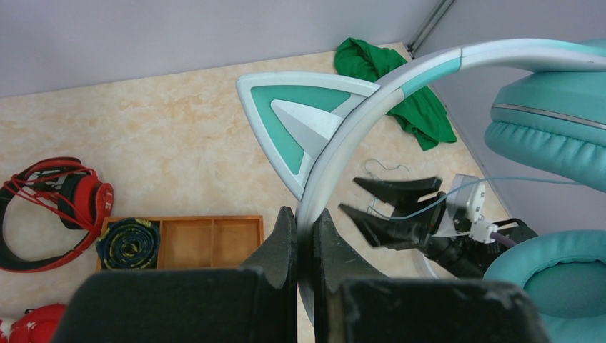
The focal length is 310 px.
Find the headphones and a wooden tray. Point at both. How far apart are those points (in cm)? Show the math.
Headphones: pixel (57, 180), depth ≈ 48.7 cm
Wooden tray: pixel (215, 241), depth ≈ 57.3 cm
Offset across the image ≈ 25.6 cm
Depth offset = 57.3 - 48.7 = 8.6 cm
Straight-line distance = sqrt(offset across the image^2 + depth offset^2) = sqrt(25.6^2 + 8.6^2) = 27.0 cm
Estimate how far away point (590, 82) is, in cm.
10.6
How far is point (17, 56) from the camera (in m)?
0.53
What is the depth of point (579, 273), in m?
0.15
